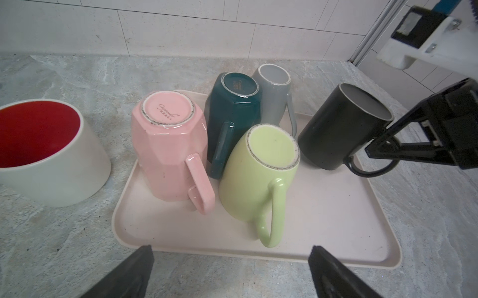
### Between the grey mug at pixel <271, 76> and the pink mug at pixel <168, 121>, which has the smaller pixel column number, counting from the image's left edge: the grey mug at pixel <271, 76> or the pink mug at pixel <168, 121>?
the pink mug

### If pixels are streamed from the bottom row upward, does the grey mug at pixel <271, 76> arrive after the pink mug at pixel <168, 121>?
yes

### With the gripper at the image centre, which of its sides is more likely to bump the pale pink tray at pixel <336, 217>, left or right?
right

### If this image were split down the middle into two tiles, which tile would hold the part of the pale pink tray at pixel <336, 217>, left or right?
right

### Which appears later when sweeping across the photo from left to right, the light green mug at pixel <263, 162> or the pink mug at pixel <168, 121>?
the light green mug

